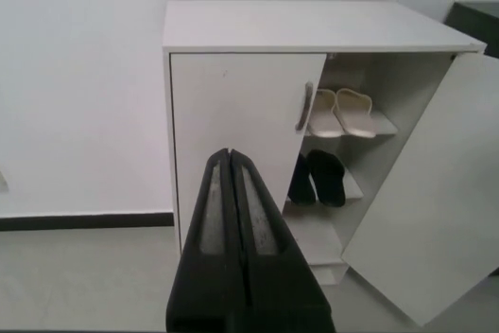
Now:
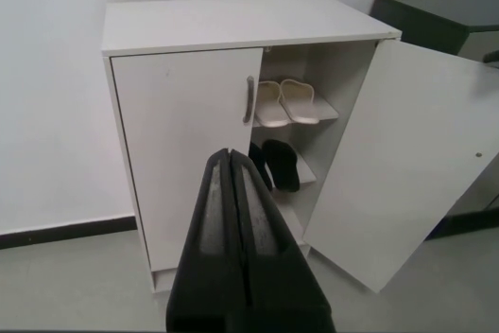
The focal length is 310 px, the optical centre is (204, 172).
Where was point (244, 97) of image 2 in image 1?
[299, 104]
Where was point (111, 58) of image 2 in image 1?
[171, 54]
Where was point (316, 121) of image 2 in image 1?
[372, 135]
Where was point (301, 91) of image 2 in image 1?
[358, 102]
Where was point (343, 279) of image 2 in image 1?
[381, 305]
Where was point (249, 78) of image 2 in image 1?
[308, 85]
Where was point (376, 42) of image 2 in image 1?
[454, 54]
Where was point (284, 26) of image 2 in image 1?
[351, 33]
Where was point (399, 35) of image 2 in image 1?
[482, 48]
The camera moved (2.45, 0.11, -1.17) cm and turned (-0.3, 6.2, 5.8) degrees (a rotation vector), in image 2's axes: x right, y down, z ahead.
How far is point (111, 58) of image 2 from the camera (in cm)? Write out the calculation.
In image 1: (171, 54)
Lens distortion: small
Corrected for the turn = (171, 54) rotated by (0.3, -6.2, -5.8) degrees = (124, 56)
Shift in x = 124 − 111 = 13 px
Pixels from centre = 124 − 204 = -80 px
Depth = (focal length × move right − pixels from centre × move ahead) / shift = (310 × 2.45 − (-80) × (-1.17)) / 13 = (759.5 − 93.6) / 13 = 665.9 / 13 = 51.2 cm
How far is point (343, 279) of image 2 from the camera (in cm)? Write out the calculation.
In image 1: (381, 305)
Lens distortion: small
Corrected for the turn = (381, 305) rotated by (0.3, -6.2, -5.8) degrees = (350, 280)
Shift in x = 350 − 343 = 7 px, too small to triangulate
Estimated depth ≈ 118.3 cm
